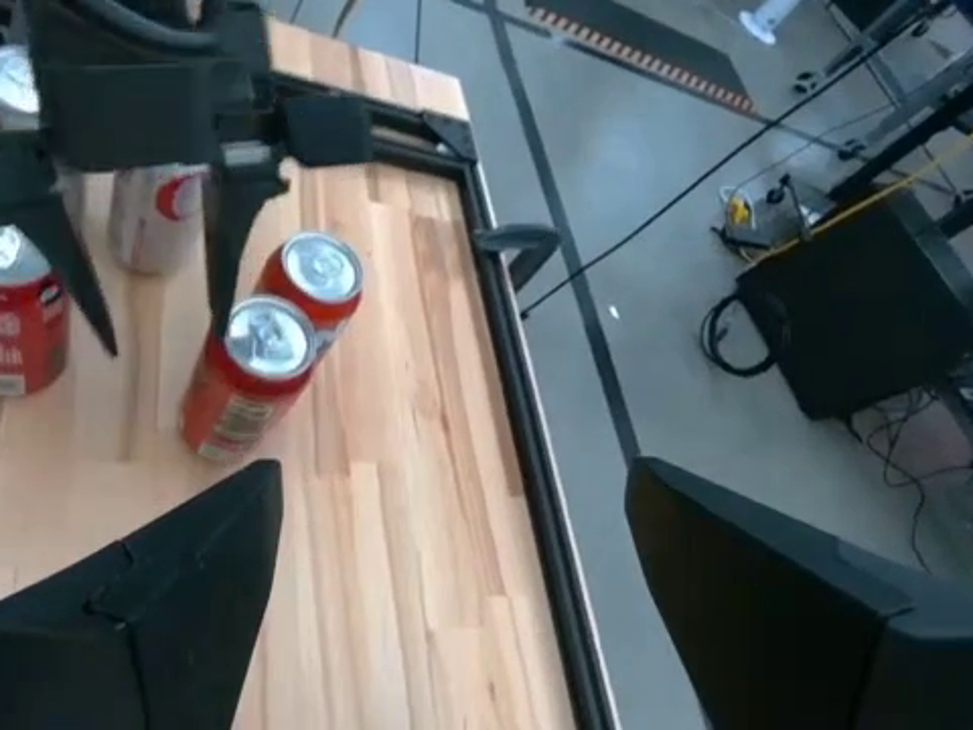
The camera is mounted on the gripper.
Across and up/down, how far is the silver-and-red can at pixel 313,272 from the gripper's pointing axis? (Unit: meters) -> left by 0.065, down by 0.031
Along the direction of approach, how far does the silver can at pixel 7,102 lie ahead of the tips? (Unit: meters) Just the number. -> 0.309
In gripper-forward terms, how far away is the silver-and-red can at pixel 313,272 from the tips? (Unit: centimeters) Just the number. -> 30.7
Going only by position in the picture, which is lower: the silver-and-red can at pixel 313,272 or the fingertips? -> the fingertips
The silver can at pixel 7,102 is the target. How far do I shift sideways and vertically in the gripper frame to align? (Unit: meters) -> left by 0.238, up by 0.068
